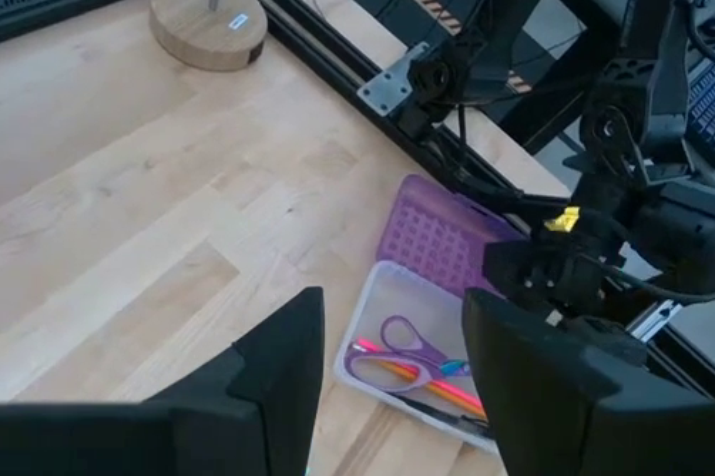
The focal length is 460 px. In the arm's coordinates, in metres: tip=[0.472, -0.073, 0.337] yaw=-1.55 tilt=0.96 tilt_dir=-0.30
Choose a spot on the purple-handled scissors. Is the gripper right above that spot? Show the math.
Purple-handled scissors: at (415, 354)
Spot straight below the gripper: (198, 447)
Gap right in the image ≈ 0.201 m
Gap up in the image ≈ 0.097 m
Image right, in the arm's axes = (cos(yaw), sin(yaw)) = (cos(-1.55), sin(-1.55)) = (0.021, -1.000)
Image up, in the arm's axes = (-sin(yaw), cos(yaw)) = (1.000, 0.021)
Move = gap right × image right + gap up × image up = 0.201 × (0.021, -1.000) + 0.097 × (1.000, 0.021) = (0.101, -0.199) m
Target = tip + move = (0.472, -0.073) + (0.101, -0.199) = (0.573, -0.272) m
Distance to move = √(0.101² + (-0.199)²) = 0.223 m
Lined up (within 0.02 m)? 0.223 ≥ 0.02, so no
